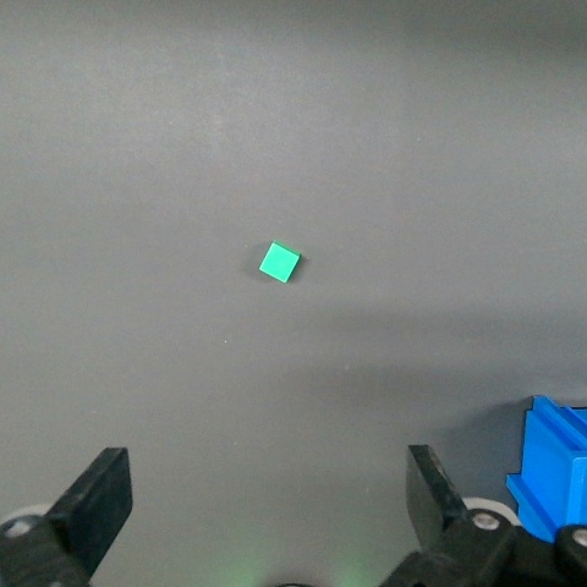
my fingertips and the green cube at (280, 259), less than 10 inches apart? True or false?
Answer: False
